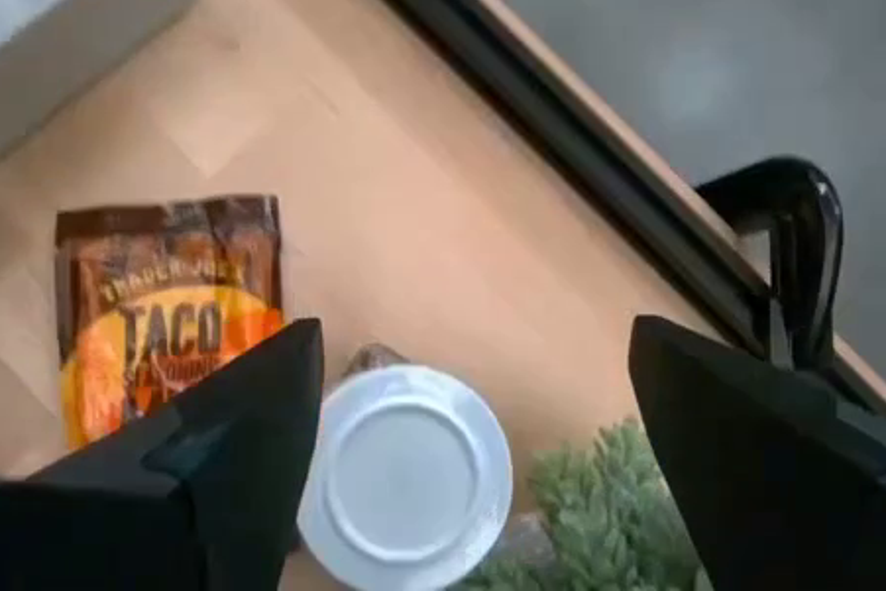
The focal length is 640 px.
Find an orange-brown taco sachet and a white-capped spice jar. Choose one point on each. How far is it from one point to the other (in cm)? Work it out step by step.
Orange-brown taco sachet: at (167, 326), depth ≈ 22.3 cm
White-capped spice jar: at (403, 462), depth ≈ 13.0 cm
Difference across the image ≈ 8.6 cm
Depth difference = 22.3 − 13.0 = 9.3 cm
Straight-line distance = √(difference across the image² + depth difference²) = √(8.6² + 9.3²) = 12.7 cm
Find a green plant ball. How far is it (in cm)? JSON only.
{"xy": [596, 513], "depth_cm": 15.3}
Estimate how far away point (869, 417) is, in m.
0.07
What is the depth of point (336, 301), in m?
0.24
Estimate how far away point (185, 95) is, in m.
0.24
